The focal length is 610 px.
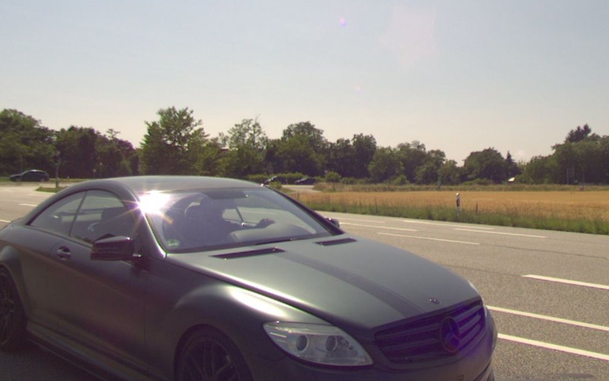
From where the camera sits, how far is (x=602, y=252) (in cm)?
1218

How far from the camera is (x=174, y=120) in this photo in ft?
175

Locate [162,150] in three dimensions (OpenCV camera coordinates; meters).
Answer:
(-11.72, -3.38, 52.06)

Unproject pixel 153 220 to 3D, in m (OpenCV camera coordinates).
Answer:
(-1.47, 0.28, 6.25)

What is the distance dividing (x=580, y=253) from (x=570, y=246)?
1.69 metres

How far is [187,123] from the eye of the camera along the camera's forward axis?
53.5 metres

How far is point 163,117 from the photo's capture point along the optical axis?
179ft

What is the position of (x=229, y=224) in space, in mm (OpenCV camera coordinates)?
(-695, 302, 5843)

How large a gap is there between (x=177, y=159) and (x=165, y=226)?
46334 mm

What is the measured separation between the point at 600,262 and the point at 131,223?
783 centimetres

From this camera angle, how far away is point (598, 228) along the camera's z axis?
699 inches

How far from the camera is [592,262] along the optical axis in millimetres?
10179

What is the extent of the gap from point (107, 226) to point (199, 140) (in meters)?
48.4

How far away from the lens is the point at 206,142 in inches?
2185

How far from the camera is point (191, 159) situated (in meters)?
55.6

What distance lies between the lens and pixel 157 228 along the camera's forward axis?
6.25m

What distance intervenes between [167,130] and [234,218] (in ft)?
161
